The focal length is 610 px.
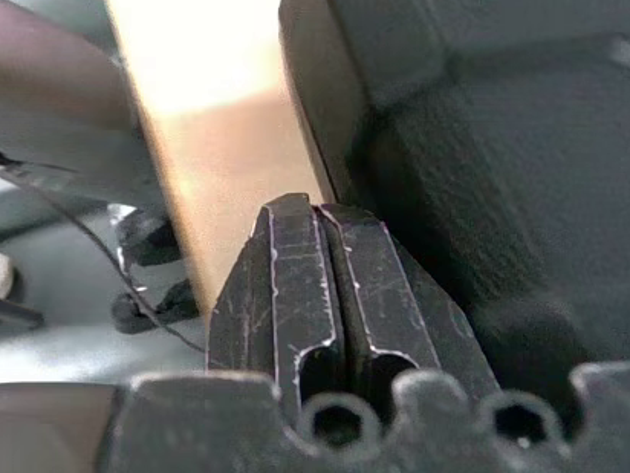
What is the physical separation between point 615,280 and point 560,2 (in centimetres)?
4.5

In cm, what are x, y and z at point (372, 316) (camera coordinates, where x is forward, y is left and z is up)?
(6.5, -0.6, -0.8)

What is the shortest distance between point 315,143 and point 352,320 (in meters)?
0.074

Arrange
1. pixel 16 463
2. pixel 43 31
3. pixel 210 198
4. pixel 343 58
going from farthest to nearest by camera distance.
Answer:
pixel 43 31
pixel 16 463
pixel 210 198
pixel 343 58

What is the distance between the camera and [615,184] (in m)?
0.085

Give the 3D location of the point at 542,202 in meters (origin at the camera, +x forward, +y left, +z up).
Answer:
(0.081, -0.029, 0.004)

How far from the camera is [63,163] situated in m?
0.396

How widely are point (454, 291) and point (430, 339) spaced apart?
19 millimetres

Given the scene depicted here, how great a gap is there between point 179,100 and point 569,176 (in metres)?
0.106

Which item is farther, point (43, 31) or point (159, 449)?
point (43, 31)

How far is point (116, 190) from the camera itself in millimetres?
463

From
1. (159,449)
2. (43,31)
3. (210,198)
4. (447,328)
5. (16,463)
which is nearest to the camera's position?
(159,449)

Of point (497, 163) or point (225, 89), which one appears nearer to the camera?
point (497, 163)

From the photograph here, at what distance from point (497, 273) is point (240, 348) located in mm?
35

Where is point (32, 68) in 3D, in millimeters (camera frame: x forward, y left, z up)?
(345, 166, 100)

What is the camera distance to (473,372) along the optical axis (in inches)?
2.42

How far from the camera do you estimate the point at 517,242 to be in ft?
0.260

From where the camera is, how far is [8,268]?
923 millimetres

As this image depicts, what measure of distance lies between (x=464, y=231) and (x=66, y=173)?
0.378m

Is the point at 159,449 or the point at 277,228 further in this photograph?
the point at 277,228

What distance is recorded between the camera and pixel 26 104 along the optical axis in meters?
0.346

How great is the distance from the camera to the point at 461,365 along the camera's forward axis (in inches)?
2.45

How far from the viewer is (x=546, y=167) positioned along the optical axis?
0.271ft
